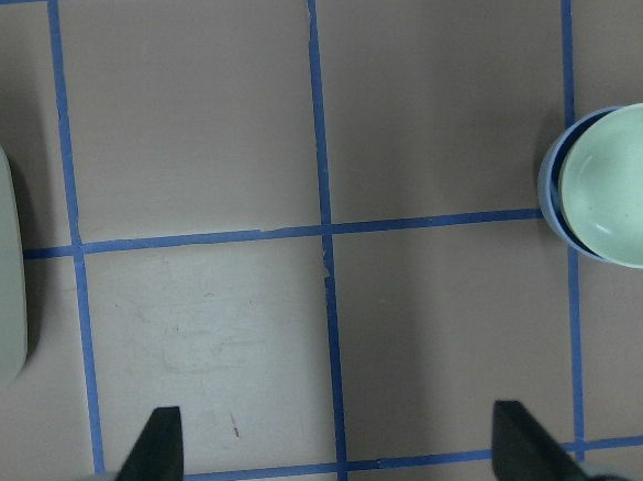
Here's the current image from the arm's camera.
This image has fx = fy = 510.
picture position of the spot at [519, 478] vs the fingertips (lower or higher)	lower
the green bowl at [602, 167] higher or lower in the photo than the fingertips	higher
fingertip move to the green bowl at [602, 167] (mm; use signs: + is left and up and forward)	-273, +82, +328
